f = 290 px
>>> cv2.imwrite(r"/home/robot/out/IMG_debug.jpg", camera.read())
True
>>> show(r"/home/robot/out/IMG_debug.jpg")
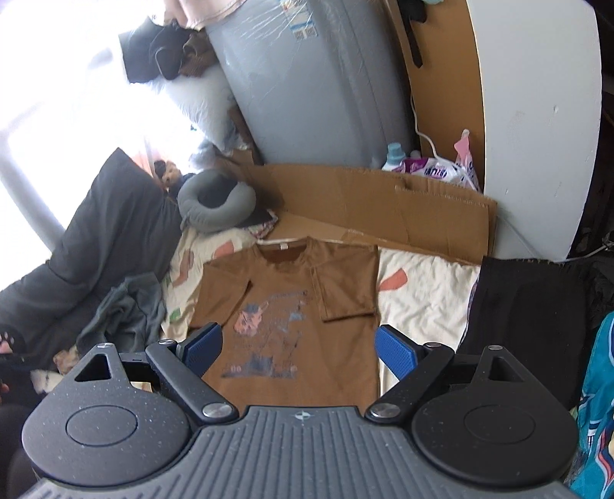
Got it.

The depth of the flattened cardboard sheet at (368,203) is 77.9 centimetres.
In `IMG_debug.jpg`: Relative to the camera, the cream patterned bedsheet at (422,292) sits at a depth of 64.4 centimetres.
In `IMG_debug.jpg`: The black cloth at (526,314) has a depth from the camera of 40.3 centimetres.
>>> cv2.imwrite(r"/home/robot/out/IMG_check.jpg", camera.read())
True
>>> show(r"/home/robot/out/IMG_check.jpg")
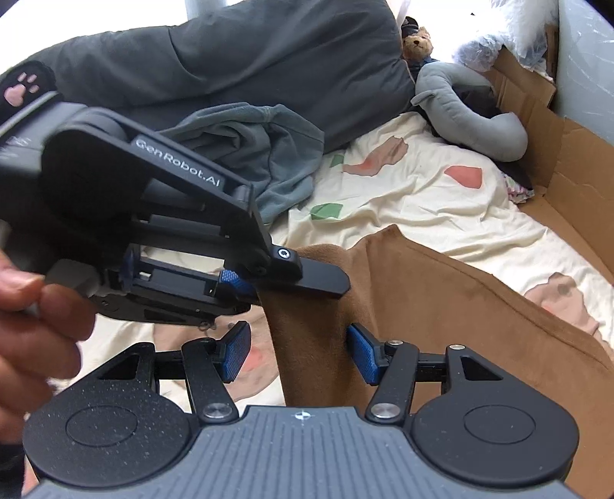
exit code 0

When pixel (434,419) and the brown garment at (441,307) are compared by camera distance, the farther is the brown garment at (441,307).
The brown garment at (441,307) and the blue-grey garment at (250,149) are 37.6 centimetres apart.
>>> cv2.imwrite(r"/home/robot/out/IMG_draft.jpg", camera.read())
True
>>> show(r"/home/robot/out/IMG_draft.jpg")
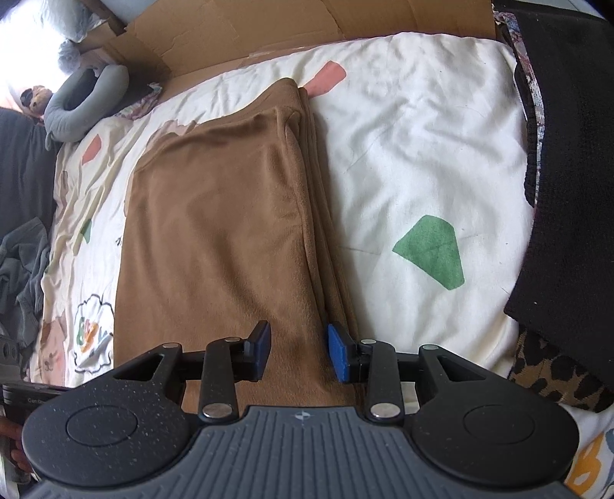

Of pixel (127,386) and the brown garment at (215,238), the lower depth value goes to pixel (127,386).
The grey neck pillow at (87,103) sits 48.0 centimetres from the camera.
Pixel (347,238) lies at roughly 22.2 centimetres from the camera.
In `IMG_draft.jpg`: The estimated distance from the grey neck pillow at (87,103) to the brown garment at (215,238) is 63.2 centimetres.
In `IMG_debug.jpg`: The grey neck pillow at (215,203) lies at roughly 101.5 centimetres from the camera.
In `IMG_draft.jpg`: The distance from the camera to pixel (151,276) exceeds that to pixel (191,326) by 4.9 centimetres.
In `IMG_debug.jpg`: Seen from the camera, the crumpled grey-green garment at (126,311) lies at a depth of 81.3 centimetres.
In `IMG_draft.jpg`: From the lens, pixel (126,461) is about 3.5 centimetres away.
